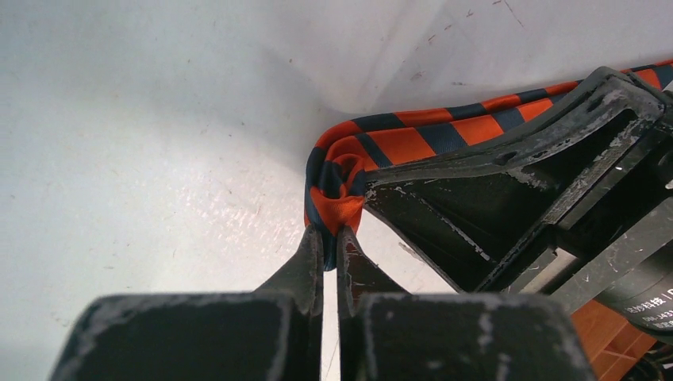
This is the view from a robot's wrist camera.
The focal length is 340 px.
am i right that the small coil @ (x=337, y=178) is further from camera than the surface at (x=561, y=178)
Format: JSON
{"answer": true}
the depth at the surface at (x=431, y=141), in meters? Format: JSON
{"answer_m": 0.199}
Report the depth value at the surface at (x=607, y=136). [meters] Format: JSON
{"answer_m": 0.108}
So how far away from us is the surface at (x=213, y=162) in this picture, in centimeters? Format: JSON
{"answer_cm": 16.7}
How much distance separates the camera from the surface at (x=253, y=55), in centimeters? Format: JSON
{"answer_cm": 15.3}
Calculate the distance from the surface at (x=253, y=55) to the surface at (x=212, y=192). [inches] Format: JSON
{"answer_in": 2.7}
